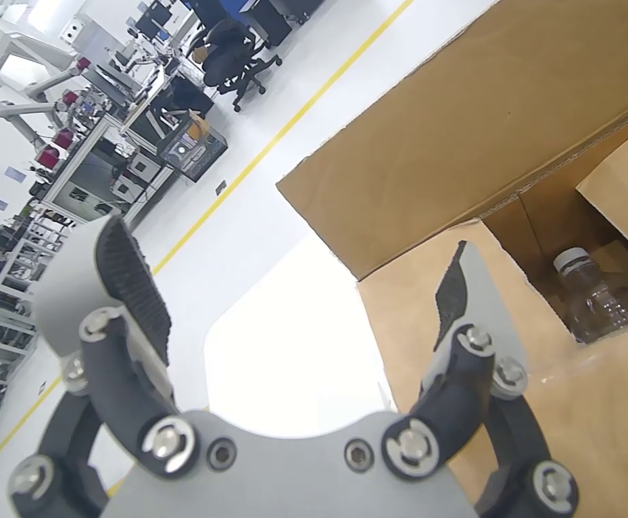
Compare the spot at column 115, row 5 with the bottle seen at column 598, row 293: which one is closer to the camera?
A. the spot at column 115, row 5 B. the bottle seen at column 598, row 293
-> B
Compare the spot at column 295, row 153 with the spot at column 505, row 194: which one is closer to the camera?
A. the spot at column 295, row 153 B. the spot at column 505, row 194
-> B
Compare the spot at column 226, row 198 with the spot at column 330, row 345: which one is closer to the camera?
A. the spot at column 226, row 198 B. the spot at column 330, row 345
-> B
Compare the spot at column 607, row 378 with the spot at column 168, row 180: which one is closer to the camera?
A. the spot at column 168, row 180 B. the spot at column 607, row 378
-> B
